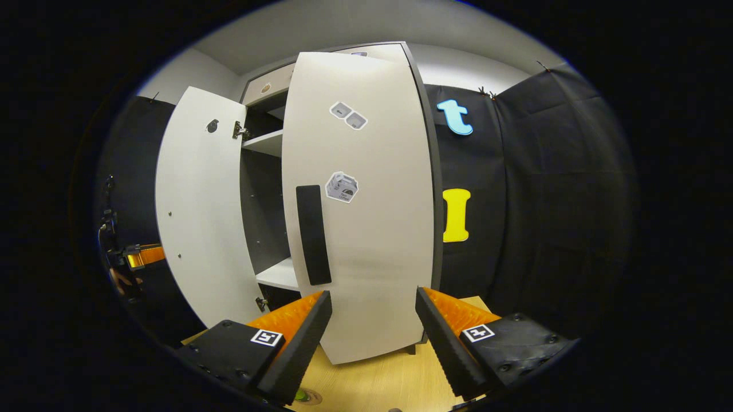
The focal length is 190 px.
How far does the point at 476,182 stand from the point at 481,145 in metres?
0.255

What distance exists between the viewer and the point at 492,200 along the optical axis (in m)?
0.847

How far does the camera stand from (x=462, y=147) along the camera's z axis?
0.852 m

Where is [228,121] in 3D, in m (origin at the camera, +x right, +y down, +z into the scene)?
(-0.376, -0.273, 0.329)

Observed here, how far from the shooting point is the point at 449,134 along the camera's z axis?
0.858 m

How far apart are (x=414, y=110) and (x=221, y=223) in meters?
0.522

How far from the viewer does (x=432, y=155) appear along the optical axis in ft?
1.026

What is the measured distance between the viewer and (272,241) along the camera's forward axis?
1.819 feet

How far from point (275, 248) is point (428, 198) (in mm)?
524

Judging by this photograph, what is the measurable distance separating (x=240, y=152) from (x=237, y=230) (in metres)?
0.245

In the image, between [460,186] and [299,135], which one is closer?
[299,135]

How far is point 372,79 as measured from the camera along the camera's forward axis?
0.930ft

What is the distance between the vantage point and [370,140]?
0.290 m

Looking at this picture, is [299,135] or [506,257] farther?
[506,257]

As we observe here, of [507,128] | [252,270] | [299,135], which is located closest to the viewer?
[299,135]

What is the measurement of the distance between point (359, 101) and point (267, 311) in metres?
0.703

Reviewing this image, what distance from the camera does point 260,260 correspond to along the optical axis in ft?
1.574

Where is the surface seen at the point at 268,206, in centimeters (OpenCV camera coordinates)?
(-32.9, -1.6, 54.5)

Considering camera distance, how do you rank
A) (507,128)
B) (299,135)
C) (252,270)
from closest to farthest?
(299,135)
(252,270)
(507,128)

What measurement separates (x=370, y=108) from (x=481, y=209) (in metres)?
0.866

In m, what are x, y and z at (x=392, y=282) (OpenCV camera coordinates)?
(0.047, 0.154, 0.320)

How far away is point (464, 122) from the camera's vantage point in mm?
840

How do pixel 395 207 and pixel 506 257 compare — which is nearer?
pixel 395 207
